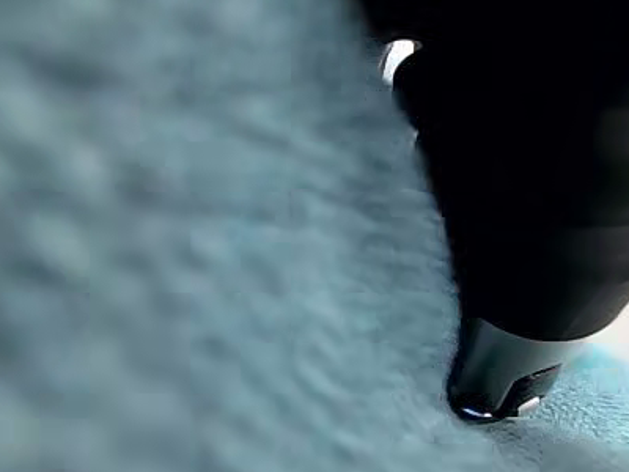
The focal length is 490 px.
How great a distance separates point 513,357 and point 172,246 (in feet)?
0.191

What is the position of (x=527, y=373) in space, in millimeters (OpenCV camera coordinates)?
(36, 23, 81)

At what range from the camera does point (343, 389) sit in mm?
111

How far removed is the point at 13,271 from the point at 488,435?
0.252 ft

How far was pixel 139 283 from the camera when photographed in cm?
6.1

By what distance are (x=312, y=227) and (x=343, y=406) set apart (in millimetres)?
65

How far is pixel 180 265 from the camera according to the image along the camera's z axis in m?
0.046

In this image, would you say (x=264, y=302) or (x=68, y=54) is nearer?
(x=68, y=54)

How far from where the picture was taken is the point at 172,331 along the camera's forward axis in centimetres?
6.2

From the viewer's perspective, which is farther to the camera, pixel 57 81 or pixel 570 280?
pixel 570 280

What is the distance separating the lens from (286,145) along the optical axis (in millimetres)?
57

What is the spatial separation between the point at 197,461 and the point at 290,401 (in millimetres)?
61

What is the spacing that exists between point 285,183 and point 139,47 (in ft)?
0.065

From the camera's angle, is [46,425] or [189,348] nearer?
[46,425]

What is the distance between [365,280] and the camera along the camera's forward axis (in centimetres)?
7.8

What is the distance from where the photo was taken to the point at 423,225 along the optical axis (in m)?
0.072

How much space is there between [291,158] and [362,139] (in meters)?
0.012

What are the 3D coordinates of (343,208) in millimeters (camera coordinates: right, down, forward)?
(5, -5, 88)

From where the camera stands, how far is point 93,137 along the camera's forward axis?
4.0 cm

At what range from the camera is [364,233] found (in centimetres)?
6.7

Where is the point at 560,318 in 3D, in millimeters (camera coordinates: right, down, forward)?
(36, 12, 73)
